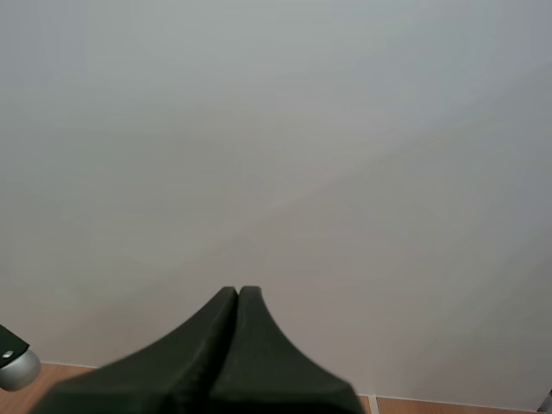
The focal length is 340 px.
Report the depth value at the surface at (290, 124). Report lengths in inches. 13 in
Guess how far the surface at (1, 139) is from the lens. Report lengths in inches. 14 in
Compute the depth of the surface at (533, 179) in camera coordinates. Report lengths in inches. 14 in
